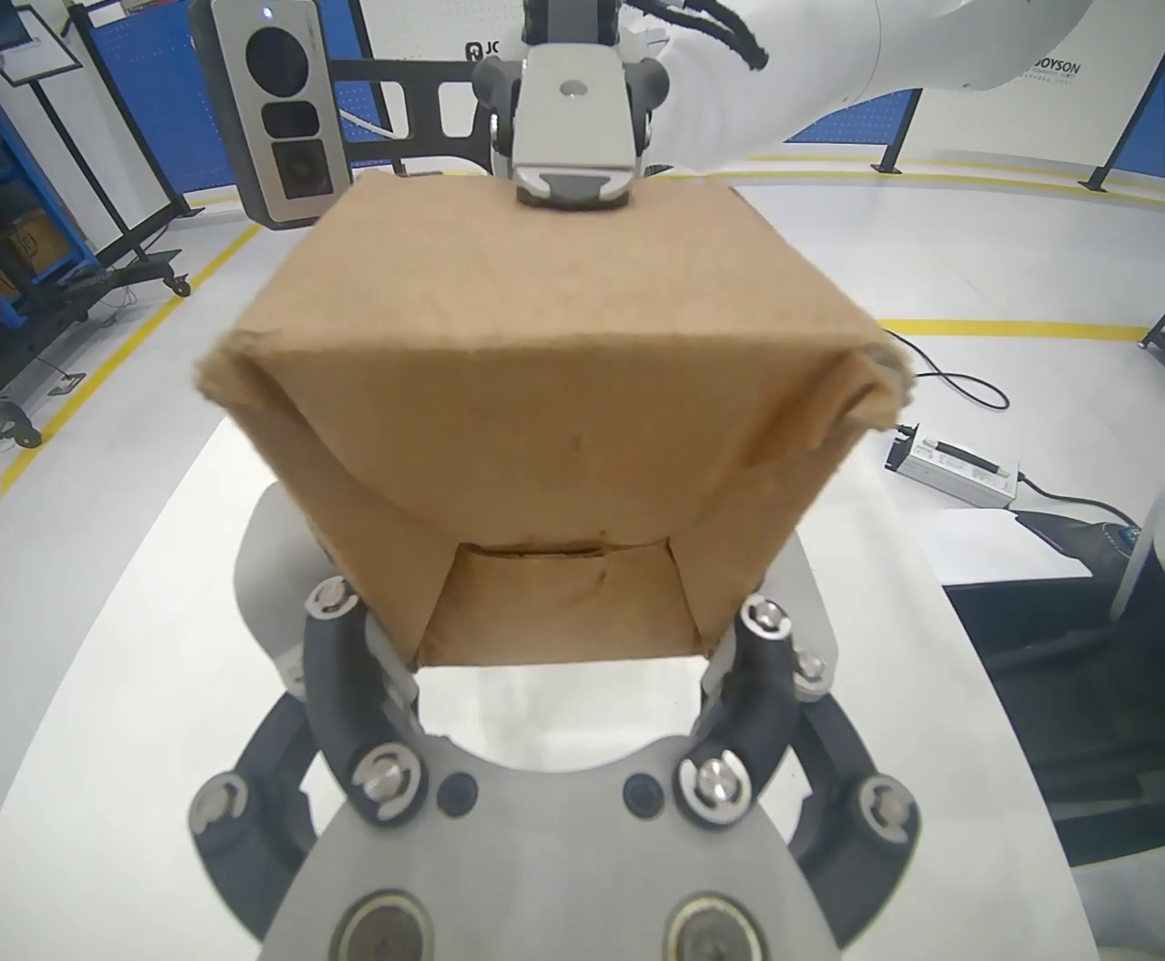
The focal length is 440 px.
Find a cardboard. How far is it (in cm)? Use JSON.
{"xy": [552, 435], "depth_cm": 5.5}
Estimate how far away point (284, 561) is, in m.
0.082
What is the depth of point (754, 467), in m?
0.061
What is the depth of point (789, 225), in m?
2.026
